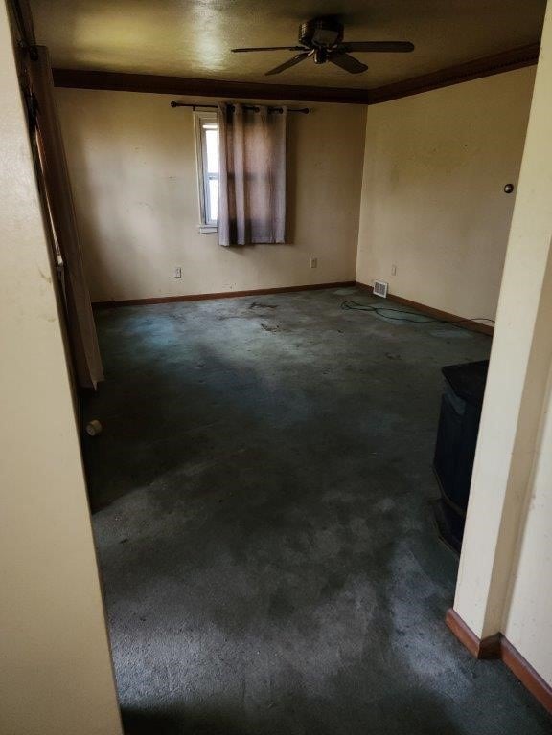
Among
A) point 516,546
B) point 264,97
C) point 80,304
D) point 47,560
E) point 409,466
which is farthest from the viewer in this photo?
point 264,97

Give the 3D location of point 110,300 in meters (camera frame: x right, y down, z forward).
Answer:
(-1.94, -0.78, 5.38)

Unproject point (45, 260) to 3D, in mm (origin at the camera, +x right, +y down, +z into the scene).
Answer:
(-318, -147, 631)

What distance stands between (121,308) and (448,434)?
4.43m

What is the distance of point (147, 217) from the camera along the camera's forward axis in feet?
17.2

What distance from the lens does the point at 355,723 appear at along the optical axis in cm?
125

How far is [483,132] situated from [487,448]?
4081 millimetres

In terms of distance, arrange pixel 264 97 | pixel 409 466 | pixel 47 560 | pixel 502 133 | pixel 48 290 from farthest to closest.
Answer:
1. pixel 264 97
2. pixel 502 133
3. pixel 409 466
4. pixel 47 560
5. pixel 48 290

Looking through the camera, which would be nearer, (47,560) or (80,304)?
(47,560)

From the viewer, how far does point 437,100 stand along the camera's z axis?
15.4 ft

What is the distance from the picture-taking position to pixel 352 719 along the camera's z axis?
126 centimetres

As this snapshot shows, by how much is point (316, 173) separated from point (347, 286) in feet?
5.09

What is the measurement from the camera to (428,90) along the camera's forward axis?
15.6 ft

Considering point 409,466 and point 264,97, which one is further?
point 264,97

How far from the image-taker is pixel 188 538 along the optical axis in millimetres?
1924

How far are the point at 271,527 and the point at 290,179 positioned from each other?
4.80m

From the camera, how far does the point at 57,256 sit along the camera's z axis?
8.90ft

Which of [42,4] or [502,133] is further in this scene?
[502,133]

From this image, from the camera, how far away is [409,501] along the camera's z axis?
7.04ft

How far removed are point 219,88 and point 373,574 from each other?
5164mm

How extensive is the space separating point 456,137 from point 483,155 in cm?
42

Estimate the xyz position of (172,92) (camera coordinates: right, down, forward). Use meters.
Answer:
(-1.10, -2.94, 4.90)

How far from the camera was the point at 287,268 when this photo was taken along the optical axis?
6047 mm
